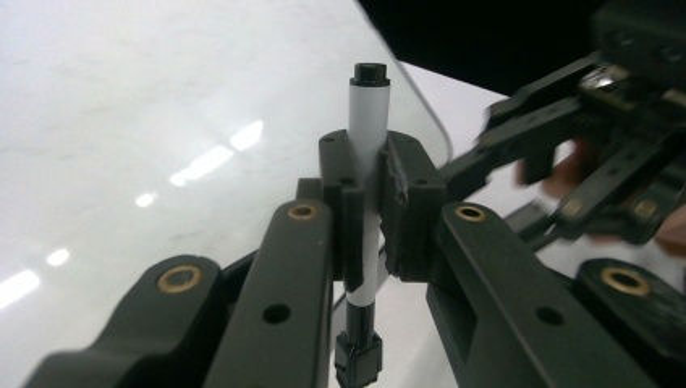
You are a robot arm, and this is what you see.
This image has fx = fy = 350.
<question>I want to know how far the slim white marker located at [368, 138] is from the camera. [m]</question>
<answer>about 0.107 m</answer>
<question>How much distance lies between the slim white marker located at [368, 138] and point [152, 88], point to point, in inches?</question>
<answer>about 5.7 in</answer>
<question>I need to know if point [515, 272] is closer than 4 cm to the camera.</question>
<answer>no</answer>
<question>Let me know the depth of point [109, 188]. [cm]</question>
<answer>about 16.7 cm</answer>
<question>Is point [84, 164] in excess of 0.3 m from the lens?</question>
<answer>no</answer>
